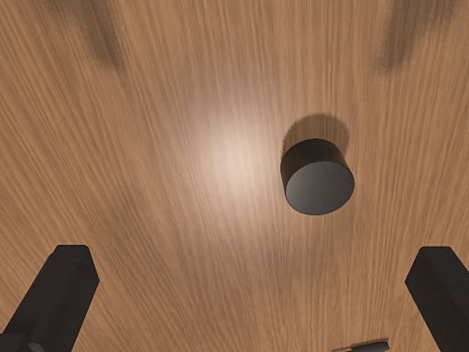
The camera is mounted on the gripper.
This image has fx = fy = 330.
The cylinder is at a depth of 15.9 cm.
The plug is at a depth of 27.8 cm.
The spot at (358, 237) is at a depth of 21.2 cm.
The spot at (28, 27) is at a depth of 14.2 cm.
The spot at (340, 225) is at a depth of 20.6 cm.
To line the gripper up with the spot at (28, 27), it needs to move 9.5 cm left.
